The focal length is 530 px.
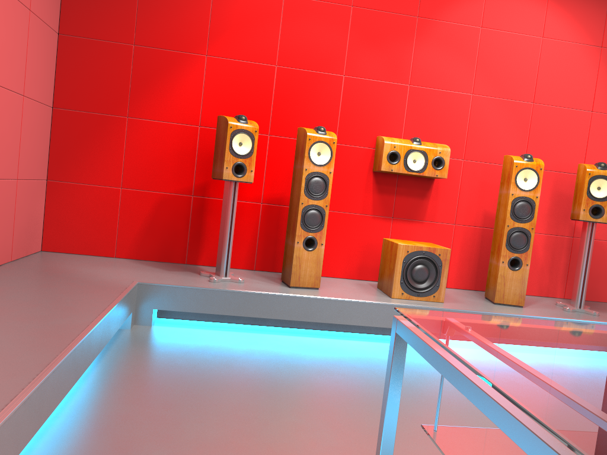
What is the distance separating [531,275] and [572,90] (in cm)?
148

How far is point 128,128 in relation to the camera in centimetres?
369

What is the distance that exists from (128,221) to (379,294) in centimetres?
183

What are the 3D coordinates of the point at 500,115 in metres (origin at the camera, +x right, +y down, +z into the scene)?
(1.51, -0.86, 4.04)

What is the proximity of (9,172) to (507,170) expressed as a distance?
3184mm

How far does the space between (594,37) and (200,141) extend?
3.14m

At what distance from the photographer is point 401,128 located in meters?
3.95

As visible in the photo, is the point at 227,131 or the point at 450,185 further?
the point at 450,185

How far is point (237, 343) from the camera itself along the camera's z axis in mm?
2900

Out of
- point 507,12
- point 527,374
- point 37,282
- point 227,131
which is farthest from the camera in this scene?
point 507,12

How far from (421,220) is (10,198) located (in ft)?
9.17

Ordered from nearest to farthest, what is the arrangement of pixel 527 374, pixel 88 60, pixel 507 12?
pixel 527 374
pixel 88 60
pixel 507 12

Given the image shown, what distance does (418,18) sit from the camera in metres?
3.90

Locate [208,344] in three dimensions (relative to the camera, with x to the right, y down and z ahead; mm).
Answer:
(-509, 631, 2831)

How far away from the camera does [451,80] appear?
397 centimetres

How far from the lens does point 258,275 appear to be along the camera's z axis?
3721 mm

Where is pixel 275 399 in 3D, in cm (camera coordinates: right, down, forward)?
(-12, 72, 220)

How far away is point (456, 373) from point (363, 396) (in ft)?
5.77

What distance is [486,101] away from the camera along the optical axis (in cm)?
401

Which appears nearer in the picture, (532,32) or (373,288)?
(373,288)

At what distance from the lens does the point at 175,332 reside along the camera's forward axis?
2988 millimetres

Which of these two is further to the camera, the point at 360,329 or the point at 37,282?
the point at 360,329

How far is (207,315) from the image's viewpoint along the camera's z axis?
3285 millimetres
